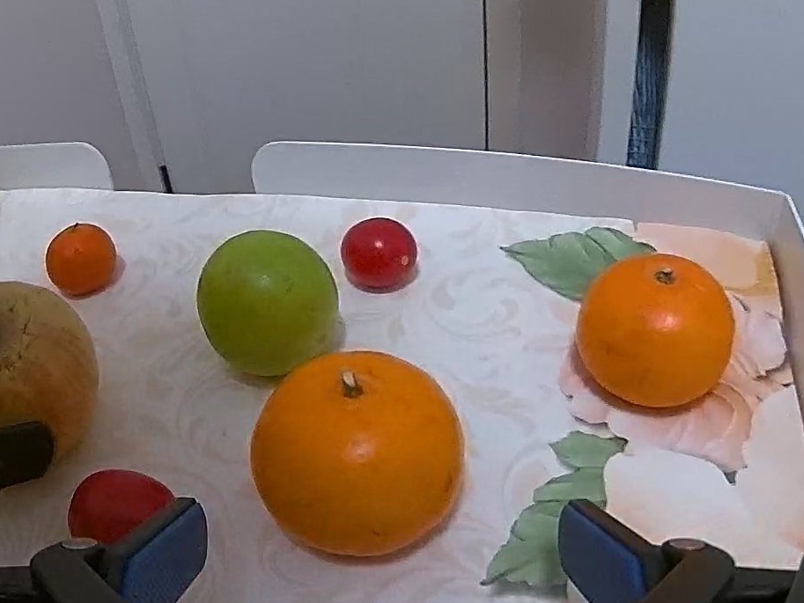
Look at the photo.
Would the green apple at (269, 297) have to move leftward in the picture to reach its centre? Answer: No
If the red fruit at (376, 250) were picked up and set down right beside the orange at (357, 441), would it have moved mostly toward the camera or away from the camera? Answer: Toward the camera
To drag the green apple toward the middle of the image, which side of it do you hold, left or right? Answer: Right
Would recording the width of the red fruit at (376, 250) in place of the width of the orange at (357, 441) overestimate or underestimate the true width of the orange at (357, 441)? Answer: Underestimate
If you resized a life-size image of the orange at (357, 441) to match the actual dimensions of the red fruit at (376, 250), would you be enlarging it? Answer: No
